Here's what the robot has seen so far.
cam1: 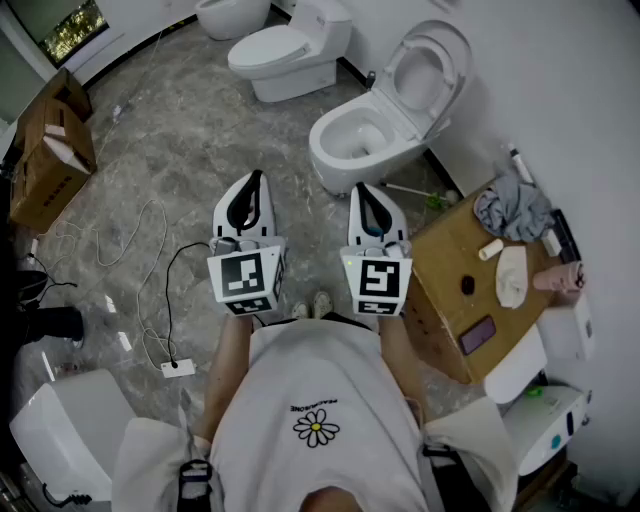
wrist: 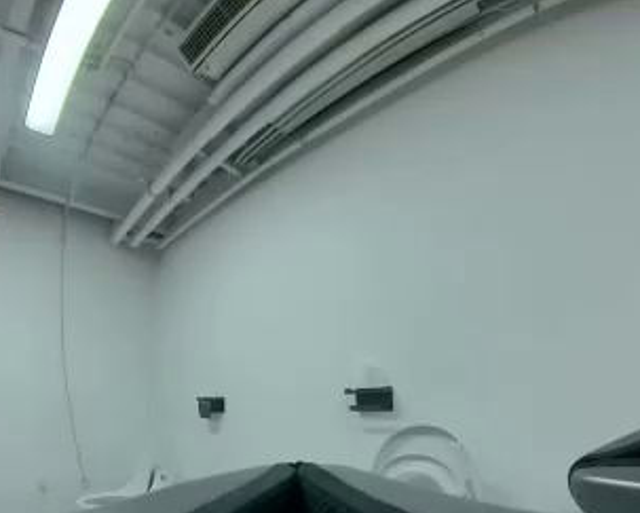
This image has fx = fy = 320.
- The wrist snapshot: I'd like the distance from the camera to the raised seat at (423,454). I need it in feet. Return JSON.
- {"estimate_ft": 2.8}
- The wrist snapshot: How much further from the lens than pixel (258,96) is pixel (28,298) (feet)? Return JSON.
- {"estimate_ft": 1.0}
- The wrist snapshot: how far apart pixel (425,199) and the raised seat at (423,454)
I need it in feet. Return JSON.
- {"estimate_ft": 3.2}
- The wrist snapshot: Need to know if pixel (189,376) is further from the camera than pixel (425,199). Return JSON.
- {"estimate": true}
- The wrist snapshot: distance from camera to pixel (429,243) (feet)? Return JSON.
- {"estimate_ft": 4.1}
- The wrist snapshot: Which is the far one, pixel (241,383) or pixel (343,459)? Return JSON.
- {"estimate": "pixel (241,383)"}
